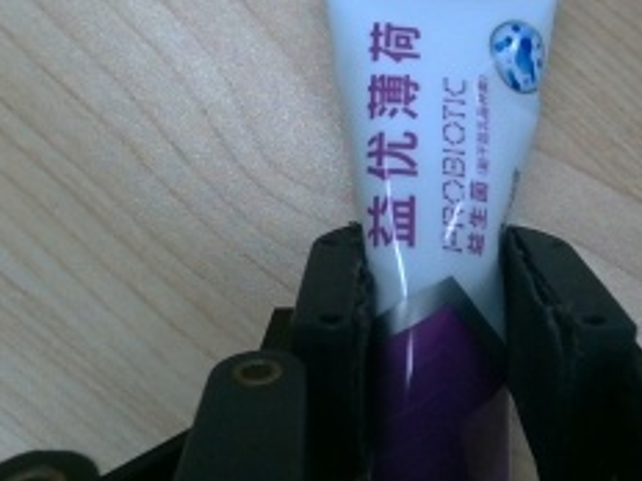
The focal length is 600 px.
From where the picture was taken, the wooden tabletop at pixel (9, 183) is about 12 centimeters away.
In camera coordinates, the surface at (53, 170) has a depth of 12 centimeters.
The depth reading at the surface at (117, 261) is 12 centimeters.
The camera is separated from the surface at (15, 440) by 12 centimeters.
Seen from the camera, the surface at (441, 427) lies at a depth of 8 centimeters.
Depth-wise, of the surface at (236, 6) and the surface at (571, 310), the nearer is the surface at (571, 310).
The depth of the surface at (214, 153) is 12 centimeters.
